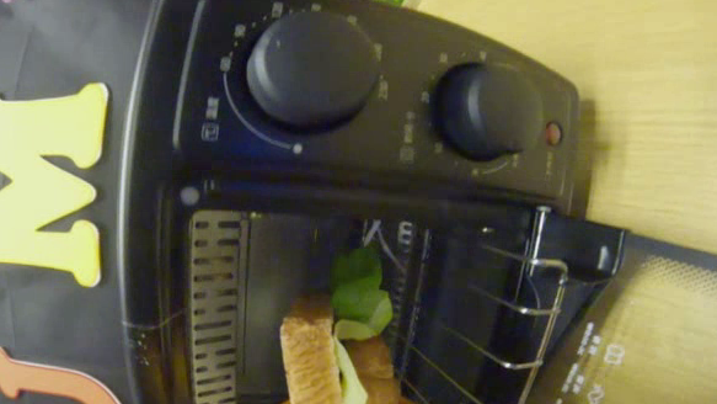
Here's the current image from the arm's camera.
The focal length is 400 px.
Input: Is the spot at (51, 386) further back in the scene than the spot at (619, 341)?
Output: yes
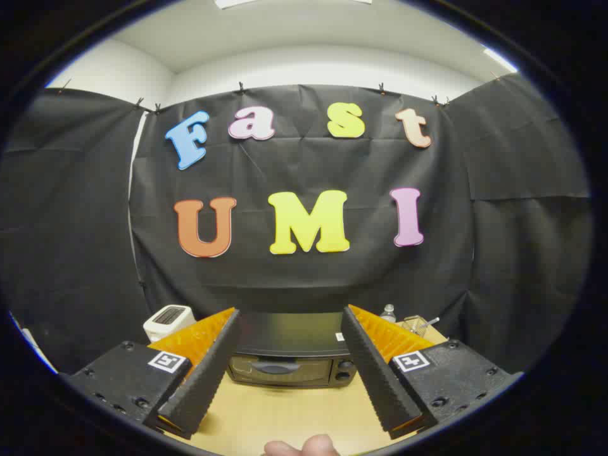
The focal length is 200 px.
Input: Is the spot at (394, 339) further back in the scene than the spot at (417, 273)?
Output: no
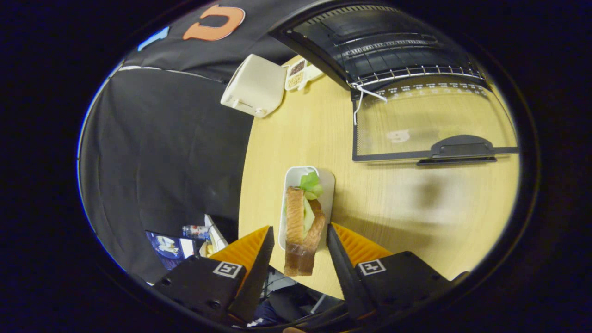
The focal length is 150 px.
Input: Is the white toaster at (254, 85) further back in the scene than the white tray at (326, 185)?
Output: yes
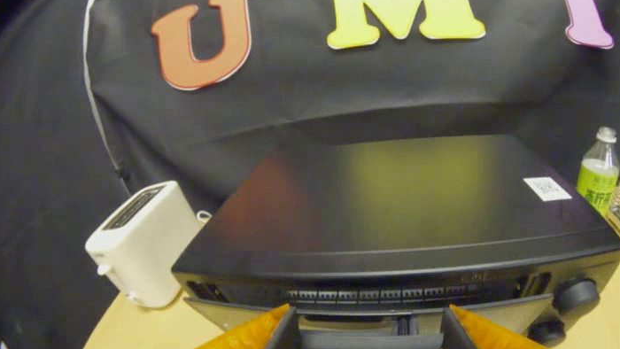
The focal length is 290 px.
Input: Is the spot at (259, 57) further back in the scene than the spot at (446, 243)?
Output: yes
